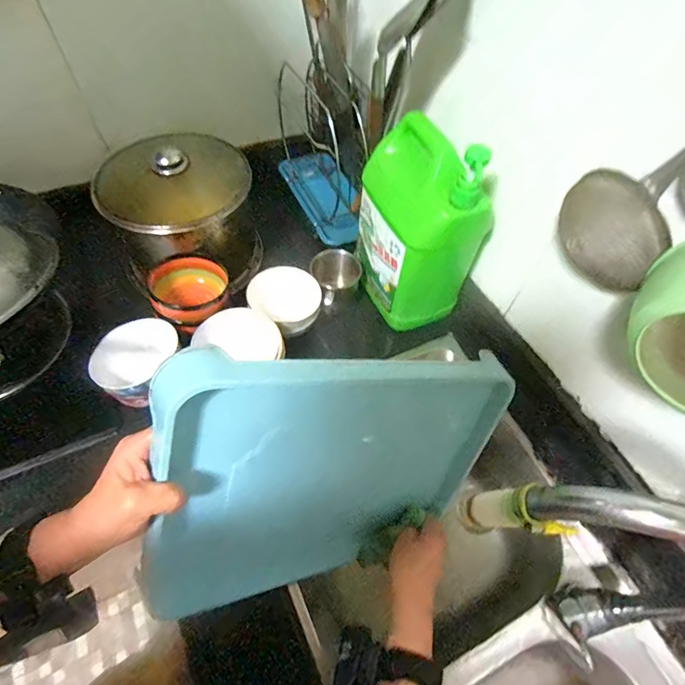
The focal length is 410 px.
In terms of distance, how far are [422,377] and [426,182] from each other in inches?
10.94

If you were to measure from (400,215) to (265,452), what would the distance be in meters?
0.365

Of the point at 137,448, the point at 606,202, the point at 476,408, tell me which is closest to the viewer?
the point at 137,448

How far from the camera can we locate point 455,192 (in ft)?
1.652

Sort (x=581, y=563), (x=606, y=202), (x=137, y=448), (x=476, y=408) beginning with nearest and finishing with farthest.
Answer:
(x=137, y=448)
(x=606, y=202)
(x=476, y=408)
(x=581, y=563)

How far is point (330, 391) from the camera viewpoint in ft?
1.241

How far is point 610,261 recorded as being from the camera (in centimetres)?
41.4

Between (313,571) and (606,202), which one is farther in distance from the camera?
(313,571)

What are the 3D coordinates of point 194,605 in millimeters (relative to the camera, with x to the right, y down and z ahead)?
(-153, 273, 429)

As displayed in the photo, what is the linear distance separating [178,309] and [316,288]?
0.203 meters

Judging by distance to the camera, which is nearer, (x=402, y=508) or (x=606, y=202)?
(x=606, y=202)

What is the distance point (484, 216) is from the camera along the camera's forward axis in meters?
0.525

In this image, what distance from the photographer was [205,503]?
38.4cm

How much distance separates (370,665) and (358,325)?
1.492 feet

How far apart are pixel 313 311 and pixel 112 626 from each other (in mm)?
1047

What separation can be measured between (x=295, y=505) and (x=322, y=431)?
10.1cm

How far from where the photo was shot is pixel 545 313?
0.596m

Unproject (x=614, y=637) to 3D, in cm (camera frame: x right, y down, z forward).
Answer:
(36.2, 39.3, 55.1)

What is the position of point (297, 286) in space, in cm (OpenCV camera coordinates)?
(-6.9, -8.6, 63.7)

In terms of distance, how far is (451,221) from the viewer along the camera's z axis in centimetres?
52.0

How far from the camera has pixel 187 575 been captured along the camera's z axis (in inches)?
16.13

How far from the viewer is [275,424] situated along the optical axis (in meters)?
0.378

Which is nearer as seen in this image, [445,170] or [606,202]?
[606,202]
